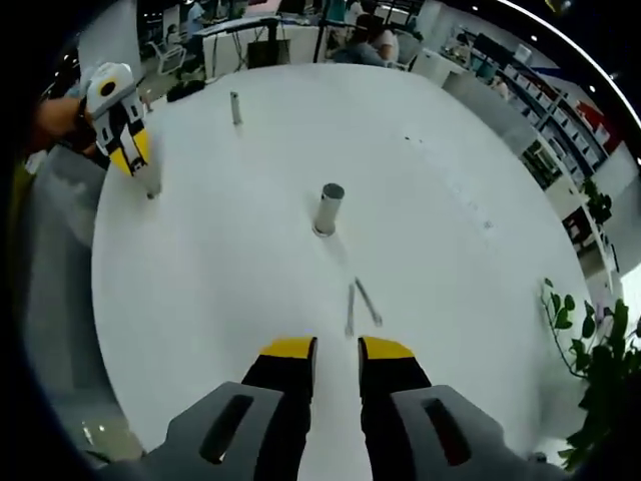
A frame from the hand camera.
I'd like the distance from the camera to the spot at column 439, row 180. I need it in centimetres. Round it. about 32 centimetres
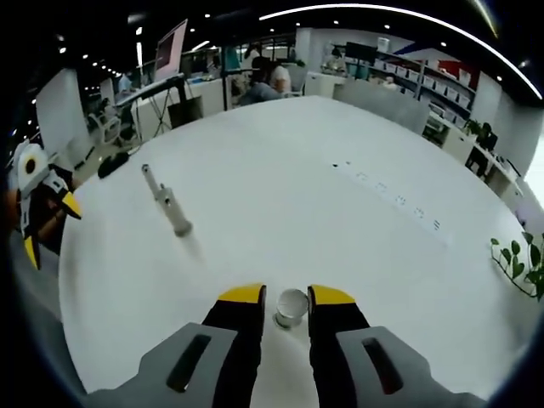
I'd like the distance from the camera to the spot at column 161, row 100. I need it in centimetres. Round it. about 131 centimetres
